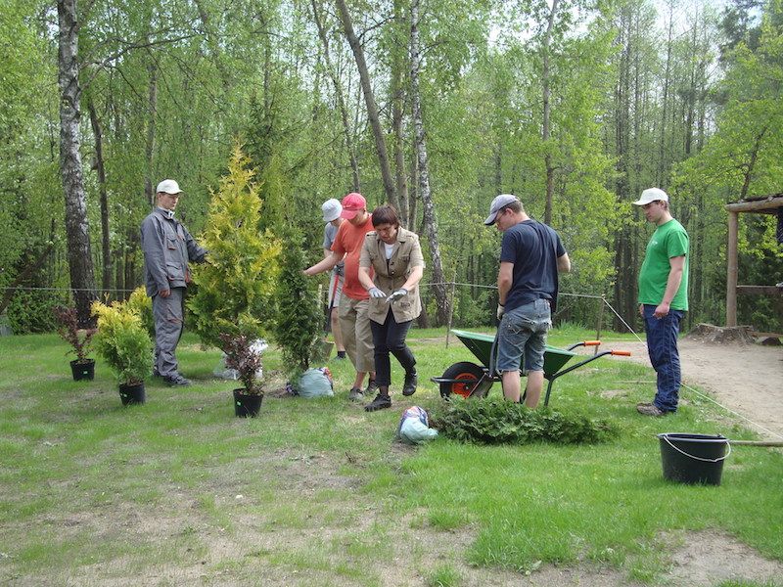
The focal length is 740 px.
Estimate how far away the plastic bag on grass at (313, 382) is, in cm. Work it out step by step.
Edge pixels: (296, 384), (333, 384)
True size: about 33.5 cm
Size in pixels = 333 - 296 = 37 px
Depth = focal length * true size / size in pixels = 740 * 33.5 / 37 = 670.0 cm
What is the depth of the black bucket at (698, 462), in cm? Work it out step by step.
Edge pixels: (659, 451), (731, 451)
True size: about 37.8 cm
Size in pixels = 731 - 659 = 72 px
Depth = focal length * true size / size in pixels = 740 * 37.8 / 72 = 388.5 cm
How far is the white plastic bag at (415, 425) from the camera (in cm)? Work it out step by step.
Edge pixels: (397, 432), (437, 432)
True size: about 27.2 cm
Size in pixels = 437 - 397 = 40 px
Depth = focal length * true size / size in pixels = 740 * 27.2 / 40 = 503.2 cm
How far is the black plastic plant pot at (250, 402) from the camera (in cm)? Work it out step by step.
Edge pixels: (233, 397), (263, 397)
True size: about 24.5 cm
Size in pixels = 263 - 233 = 30 px
Depth = focal length * true size / size in pixels = 740 * 24.5 / 30 = 604.3 cm
